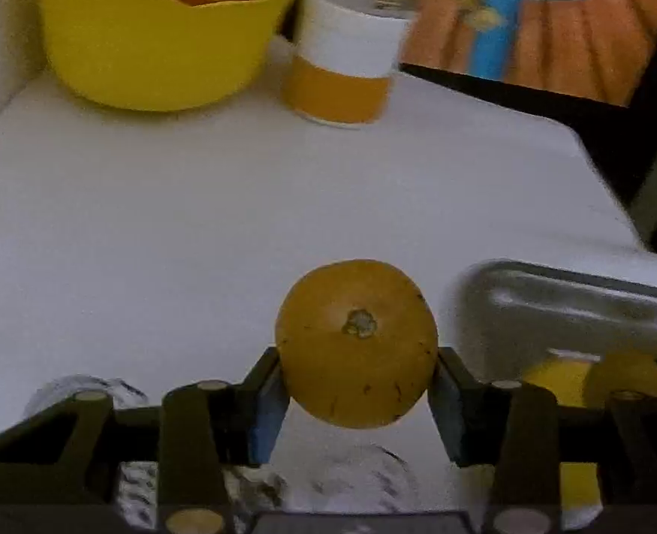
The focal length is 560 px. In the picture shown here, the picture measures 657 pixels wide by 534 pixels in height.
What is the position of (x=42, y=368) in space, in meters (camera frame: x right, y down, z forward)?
(-0.119, 0.044, 0.208)

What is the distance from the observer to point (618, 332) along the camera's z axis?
0.290m

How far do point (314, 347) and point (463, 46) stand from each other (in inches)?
29.56

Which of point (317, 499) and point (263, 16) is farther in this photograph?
point (263, 16)

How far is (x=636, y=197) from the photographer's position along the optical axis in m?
1.061

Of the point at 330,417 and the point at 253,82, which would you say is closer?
the point at 330,417

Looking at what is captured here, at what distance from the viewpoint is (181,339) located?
237 millimetres

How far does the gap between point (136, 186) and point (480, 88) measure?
2.211 feet

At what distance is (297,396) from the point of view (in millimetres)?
150

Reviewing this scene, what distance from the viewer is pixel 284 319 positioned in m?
0.153

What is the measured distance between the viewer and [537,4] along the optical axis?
2.420 ft

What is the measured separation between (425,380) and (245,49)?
0.271m

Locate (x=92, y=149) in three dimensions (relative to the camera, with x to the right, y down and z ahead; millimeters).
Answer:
(-150, -72, 325)

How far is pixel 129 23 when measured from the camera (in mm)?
281

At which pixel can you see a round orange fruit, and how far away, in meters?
(356, 343), 0.144 meters

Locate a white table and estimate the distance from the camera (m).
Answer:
(218, 223), 0.300 m

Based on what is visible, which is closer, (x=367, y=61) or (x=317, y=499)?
(x=317, y=499)

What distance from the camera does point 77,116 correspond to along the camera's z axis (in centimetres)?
34.8

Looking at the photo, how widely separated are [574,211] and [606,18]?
586 mm
